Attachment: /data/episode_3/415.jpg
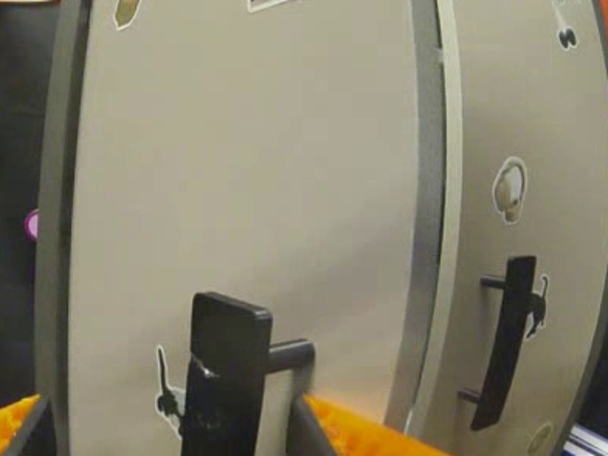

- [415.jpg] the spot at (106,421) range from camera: 24 cm
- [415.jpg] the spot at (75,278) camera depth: 27 cm
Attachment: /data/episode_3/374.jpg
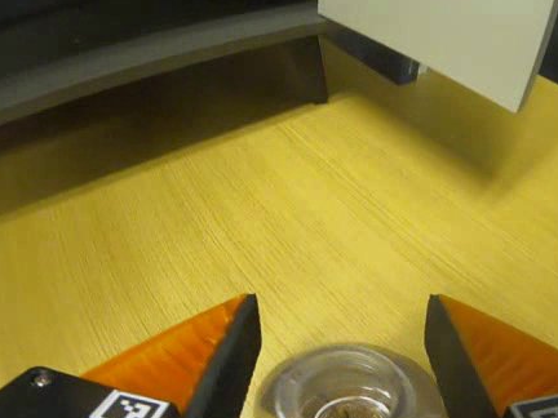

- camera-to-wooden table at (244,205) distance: 33 cm
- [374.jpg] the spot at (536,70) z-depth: 20 cm
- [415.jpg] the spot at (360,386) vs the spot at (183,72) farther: the spot at (183,72)
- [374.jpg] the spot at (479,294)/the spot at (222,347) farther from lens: the spot at (479,294)
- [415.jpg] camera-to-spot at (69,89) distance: 26 cm
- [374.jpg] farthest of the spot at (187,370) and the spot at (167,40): the spot at (167,40)
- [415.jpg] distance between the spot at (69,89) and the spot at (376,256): 23 cm
